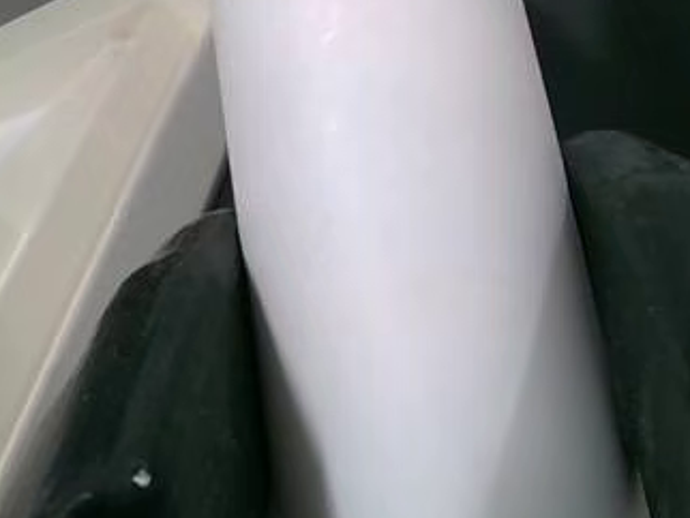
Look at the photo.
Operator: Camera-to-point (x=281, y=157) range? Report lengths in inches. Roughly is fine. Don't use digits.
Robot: three inches
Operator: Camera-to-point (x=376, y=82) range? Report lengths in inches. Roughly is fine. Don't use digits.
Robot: three inches
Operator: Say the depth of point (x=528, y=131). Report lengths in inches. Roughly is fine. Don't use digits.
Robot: three inches
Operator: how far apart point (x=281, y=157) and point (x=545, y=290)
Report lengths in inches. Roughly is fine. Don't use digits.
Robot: one inch
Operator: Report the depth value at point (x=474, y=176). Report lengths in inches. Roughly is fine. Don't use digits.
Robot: three inches
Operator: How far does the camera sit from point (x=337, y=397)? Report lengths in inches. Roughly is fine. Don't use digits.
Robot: three inches
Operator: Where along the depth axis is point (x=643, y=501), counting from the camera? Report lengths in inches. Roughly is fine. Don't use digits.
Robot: three inches
